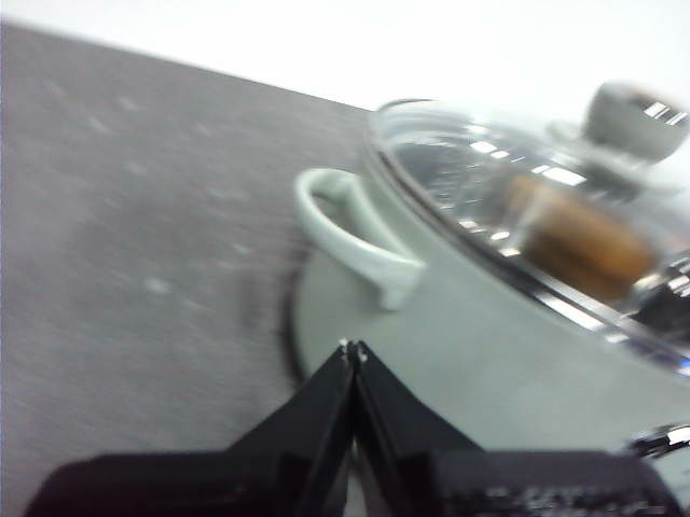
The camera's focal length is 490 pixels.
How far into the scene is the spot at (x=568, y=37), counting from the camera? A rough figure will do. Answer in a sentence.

The distance from the camera to the spot at (x=568, y=37) is 78 cm.

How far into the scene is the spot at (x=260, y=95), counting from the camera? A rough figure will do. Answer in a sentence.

The distance from the camera to the spot at (x=260, y=95) is 65 cm.

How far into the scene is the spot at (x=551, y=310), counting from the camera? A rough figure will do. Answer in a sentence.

The distance from the camera to the spot at (x=551, y=310) is 17 cm.

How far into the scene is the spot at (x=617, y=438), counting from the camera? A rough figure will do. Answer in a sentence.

The distance from the camera to the spot at (x=617, y=438) is 19 cm.

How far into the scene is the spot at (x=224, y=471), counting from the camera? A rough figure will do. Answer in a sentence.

The distance from the camera to the spot at (x=224, y=471) is 5 cm.

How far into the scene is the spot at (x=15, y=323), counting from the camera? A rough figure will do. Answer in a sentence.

The distance from the camera to the spot at (x=15, y=323) is 25 cm.

